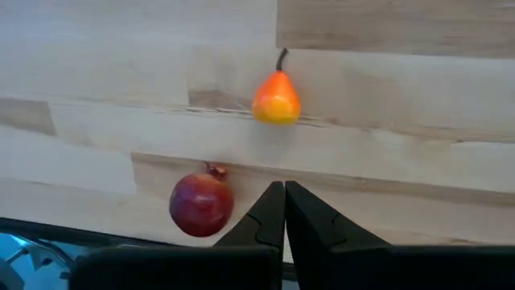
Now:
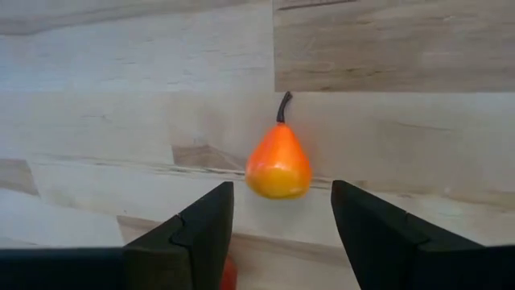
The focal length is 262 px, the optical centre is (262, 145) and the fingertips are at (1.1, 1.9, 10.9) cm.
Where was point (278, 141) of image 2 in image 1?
[277, 82]
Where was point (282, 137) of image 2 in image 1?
[280, 80]
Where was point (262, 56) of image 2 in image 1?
[267, 19]
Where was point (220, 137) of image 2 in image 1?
[229, 83]
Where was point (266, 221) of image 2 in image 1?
[263, 151]
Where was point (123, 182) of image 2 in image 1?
[141, 121]
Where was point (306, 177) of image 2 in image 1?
[297, 109]
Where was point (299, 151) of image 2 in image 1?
[293, 91]
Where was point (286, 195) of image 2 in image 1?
[283, 118]
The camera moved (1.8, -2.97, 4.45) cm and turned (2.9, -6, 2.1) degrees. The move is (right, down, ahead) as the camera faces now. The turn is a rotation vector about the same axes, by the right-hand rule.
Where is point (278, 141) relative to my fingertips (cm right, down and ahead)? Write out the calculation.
Match in image 1: (277, 82)
Lens distortion: small
Without the rotation = (277, 82) rotated by (-2.9, 6, -2.1) degrees = (302, 94)
Parallax in y = 94 - 141 = -47 px
Pixels from centre = 94 - 145 = -51 px
Depth = (focal length * move down - pixels from centre * move ahead) / parallax = (262 * (-2.97) - (-51) * 4.45) / (-47) = (-778.14 - (-226.95)) / (-47) = -551.19 / (-47) = 11.7 cm
Right of the camera = (x - centre x) * depth / focal length = (278 - 262) * 11.7 / 262 = 0.7 cm
Down from the camera = (y - centre y) * depth / focal length = (141 - 145) * 11.7 / 262 = -0.2 cm
From the fingertips = (right, down, depth) - fingertips = (0.7, -0.2, 11.7) - (1.1, 1.9, 10.9) = (-0.4, -2.1, 0.8) cm
Would the fingertips close on that exact spot? maybe
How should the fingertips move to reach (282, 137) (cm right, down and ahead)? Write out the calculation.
Match in image 1: (280, 80)
Lens distortion: small
Without the rotation = (280, 80) rotated by (-2.9, 6, -2.1) degrees = (305, 92)
Parallax in y = 92 - 137 = -45 px
Pixels from centre = 92 - 145 = -53 px
Depth = (focal length * move down - pixels from centre * move ahead) / parallax = (262 * (-2.97) - (-53) * 4.45) / (-45) = (-778.14 - (-235.85)) / (-45) = -542.29 / (-45) = 12.1 cm
Right of the camera = (x - centre x) * depth / focal length = (282 - 262) * 12.1 / 262 = 0.9 cm
Down from the camera = (y - centre y) * depth / focal length = (137 - 145) * 12.1 / 262 = -0.4 cm
From the fingertips = (right, down, depth) - fingertips = (0.9, -0.4, 12.1) - (1.1, 1.9, 10.9) = (-0.2, -2.3, 1.2) cm
Would the fingertips close on that exact spot? no
